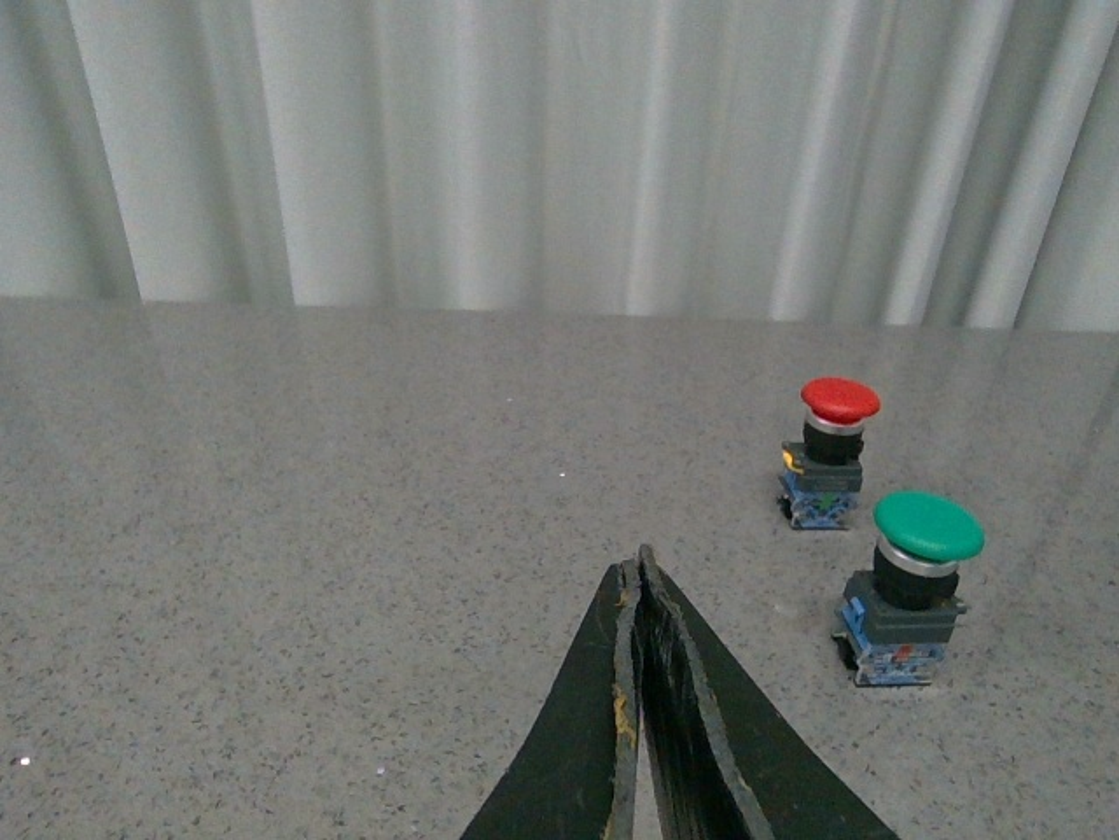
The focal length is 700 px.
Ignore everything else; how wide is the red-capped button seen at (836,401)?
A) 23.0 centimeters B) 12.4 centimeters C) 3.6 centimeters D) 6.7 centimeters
C
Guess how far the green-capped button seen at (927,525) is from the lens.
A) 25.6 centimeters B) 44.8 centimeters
A
